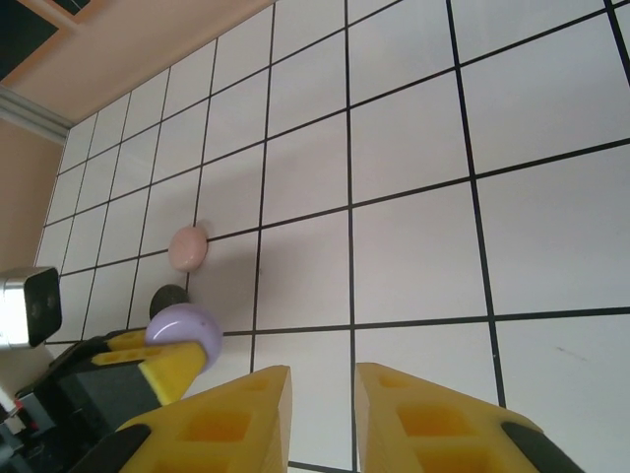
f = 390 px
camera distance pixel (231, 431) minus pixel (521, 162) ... -193 mm
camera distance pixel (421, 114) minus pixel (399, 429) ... 255 mm
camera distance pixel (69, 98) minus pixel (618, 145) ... 480 mm
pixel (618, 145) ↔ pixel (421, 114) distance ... 136 mm
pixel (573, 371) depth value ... 216 mm
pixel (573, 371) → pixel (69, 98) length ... 850 mm
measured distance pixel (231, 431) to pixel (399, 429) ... 30 mm
